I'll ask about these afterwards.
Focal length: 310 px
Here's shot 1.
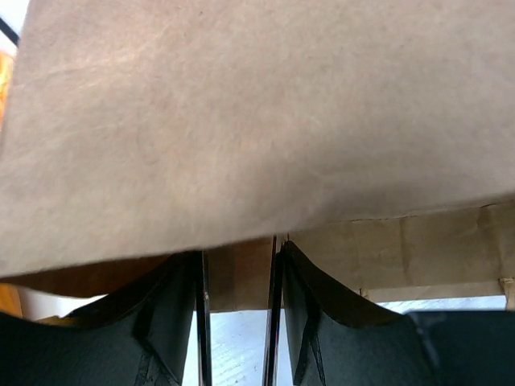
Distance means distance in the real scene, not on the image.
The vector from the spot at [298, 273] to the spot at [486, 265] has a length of 124mm.
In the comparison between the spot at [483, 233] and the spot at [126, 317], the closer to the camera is the spot at [126, 317].
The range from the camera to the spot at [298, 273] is 107mm.
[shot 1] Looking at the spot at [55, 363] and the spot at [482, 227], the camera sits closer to the spot at [55, 363].
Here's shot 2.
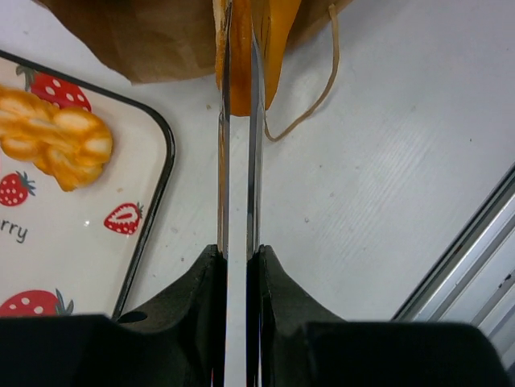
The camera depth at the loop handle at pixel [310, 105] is 282mm.
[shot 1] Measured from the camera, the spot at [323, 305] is 79mm away.
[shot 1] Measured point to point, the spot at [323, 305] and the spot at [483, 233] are 139mm apart.
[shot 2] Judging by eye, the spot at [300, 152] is 285mm from the camera.
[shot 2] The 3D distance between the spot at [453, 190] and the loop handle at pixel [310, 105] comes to 147mm.
